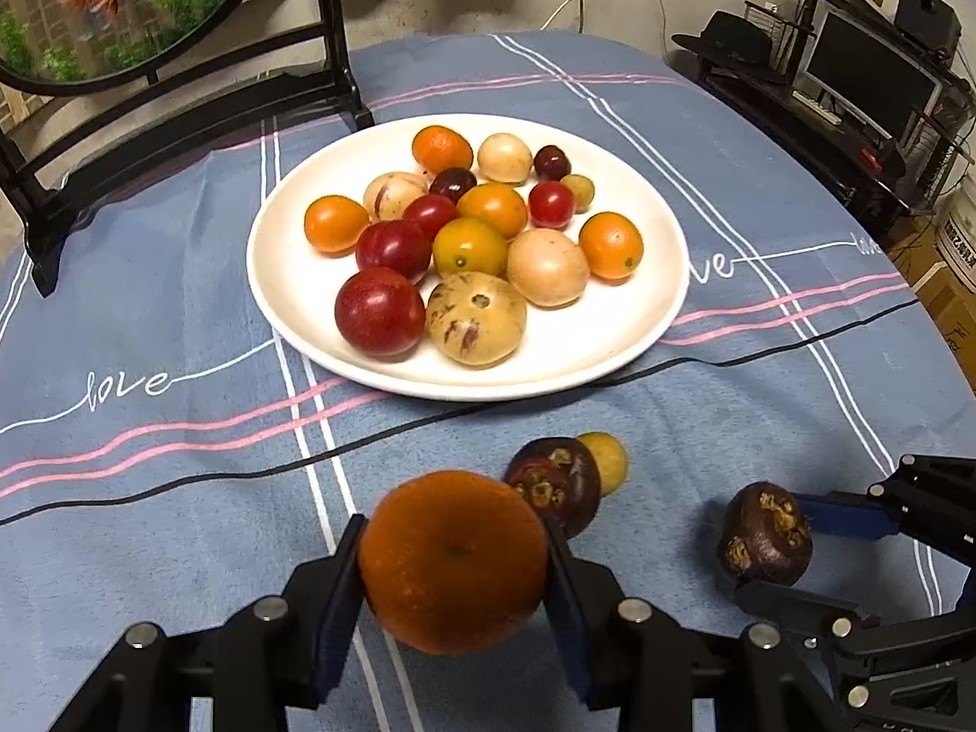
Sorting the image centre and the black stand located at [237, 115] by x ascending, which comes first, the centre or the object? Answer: the object
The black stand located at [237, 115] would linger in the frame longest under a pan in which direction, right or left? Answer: left
